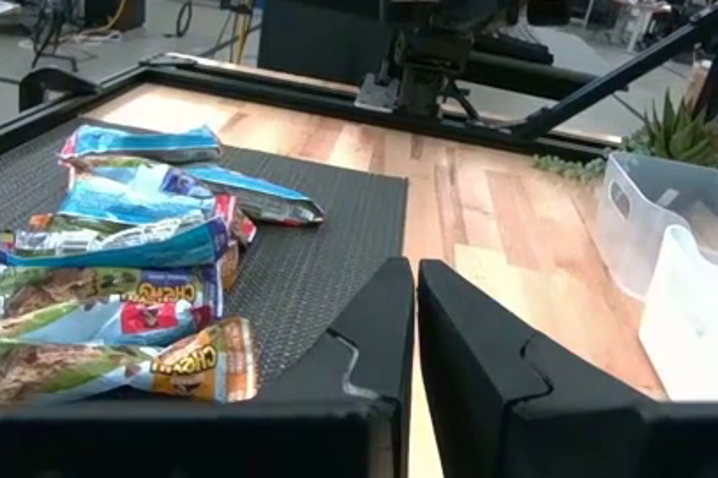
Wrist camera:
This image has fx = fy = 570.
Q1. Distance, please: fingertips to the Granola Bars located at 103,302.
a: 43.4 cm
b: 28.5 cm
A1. b

